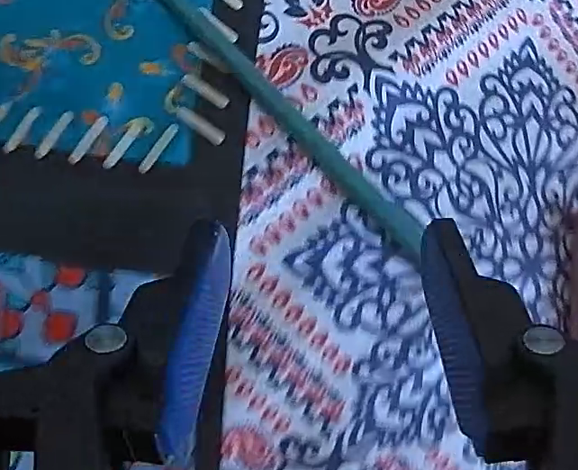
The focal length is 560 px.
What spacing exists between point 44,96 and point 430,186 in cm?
11.3

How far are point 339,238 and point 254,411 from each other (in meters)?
0.054

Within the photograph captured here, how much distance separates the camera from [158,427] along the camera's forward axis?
0.074m

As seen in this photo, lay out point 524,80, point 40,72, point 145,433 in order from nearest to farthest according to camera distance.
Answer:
1. point 145,433
2. point 40,72
3. point 524,80

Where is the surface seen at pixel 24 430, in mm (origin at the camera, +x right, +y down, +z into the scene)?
(-40, 33, 76)

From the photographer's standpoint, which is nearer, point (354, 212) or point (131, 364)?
point (131, 364)

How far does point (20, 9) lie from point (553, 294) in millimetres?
185

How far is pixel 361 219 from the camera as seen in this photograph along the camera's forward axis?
15.2 cm

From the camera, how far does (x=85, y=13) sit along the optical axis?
14.2cm

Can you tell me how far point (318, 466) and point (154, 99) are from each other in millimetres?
112

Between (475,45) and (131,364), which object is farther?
(475,45)

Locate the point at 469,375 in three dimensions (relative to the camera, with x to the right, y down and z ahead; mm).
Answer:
(28, 24, 85)

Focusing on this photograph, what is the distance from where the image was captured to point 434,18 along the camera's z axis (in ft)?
0.506

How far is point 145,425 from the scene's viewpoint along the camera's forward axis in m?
0.074

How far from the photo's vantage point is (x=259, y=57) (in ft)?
0.490

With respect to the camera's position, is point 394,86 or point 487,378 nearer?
point 487,378

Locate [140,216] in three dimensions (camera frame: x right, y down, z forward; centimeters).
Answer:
(-3.9, -0.4, 14.4)

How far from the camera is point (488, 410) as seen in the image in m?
0.075

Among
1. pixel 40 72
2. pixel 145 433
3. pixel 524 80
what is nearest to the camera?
pixel 145 433

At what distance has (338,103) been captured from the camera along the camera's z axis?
151 millimetres

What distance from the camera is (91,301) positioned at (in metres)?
0.141

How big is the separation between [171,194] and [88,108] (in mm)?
33

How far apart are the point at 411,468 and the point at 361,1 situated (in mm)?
142
